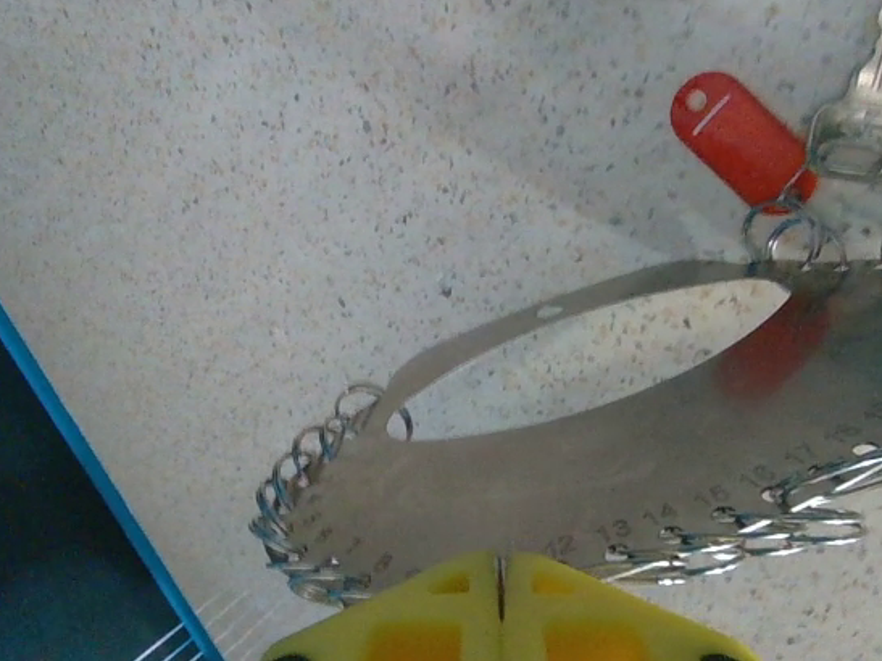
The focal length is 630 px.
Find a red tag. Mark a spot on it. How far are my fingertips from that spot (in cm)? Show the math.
Where the fingertips would meet: at (503, 586), depth ≈ 9.3 cm
Red tag: at (719, 120), depth ≈ 18.2 cm
Forward = object depth − fingertip depth = 18.2 − 9.3 = 8.9 cm
Right of the fingertips ≈ 6.4 cm
Down from the fingertips ≈ -10.2 cm
Distance = √(forward² + right² + down²) = √(8.9² + 6.4² + (-10.2)²) = 15.0 cm
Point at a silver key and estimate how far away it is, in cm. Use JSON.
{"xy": [863, 134], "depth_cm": 16.6}
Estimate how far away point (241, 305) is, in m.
0.346
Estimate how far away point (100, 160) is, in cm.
36.3
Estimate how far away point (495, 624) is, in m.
0.069
